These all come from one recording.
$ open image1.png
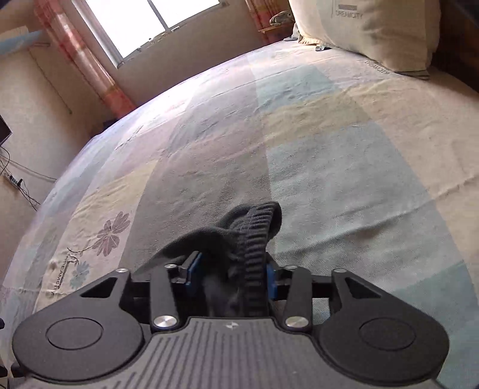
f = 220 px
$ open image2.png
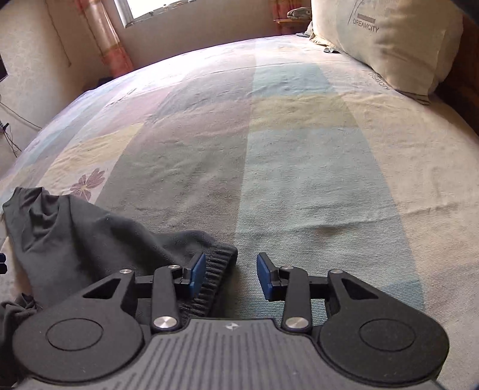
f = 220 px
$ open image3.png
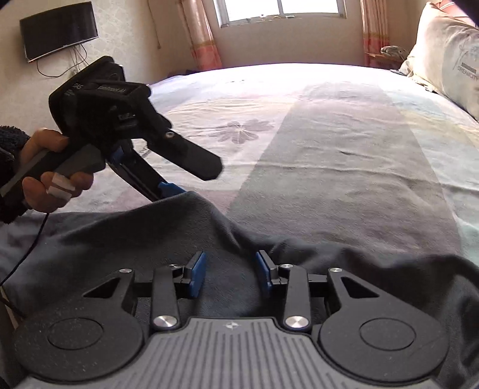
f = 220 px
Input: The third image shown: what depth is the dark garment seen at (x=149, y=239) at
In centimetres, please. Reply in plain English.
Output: That's 16.8 centimetres.
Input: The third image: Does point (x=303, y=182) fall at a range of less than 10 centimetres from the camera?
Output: No.
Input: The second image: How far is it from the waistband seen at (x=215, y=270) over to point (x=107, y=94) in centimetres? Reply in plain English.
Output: It comes to 110.2 centimetres.
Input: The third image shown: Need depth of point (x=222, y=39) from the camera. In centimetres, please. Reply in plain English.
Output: It's roughly 205.3 centimetres from the lens.
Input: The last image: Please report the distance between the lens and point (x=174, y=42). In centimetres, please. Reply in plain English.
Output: The depth is 213.1 centimetres.
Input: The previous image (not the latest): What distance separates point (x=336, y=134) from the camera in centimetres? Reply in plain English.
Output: That's 28.2 centimetres.
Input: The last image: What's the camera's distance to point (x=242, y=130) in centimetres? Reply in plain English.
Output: About 37.1 centimetres from the camera.
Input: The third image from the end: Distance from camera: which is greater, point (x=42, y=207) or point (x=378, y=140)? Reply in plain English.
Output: I'd go with point (x=42, y=207).
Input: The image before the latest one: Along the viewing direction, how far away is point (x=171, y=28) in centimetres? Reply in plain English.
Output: Roughly 169.5 centimetres.
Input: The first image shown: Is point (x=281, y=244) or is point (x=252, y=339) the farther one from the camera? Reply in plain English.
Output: Point (x=281, y=244) is the more distant one.
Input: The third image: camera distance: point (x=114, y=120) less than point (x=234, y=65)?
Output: Yes.
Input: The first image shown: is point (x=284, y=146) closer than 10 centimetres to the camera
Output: No.
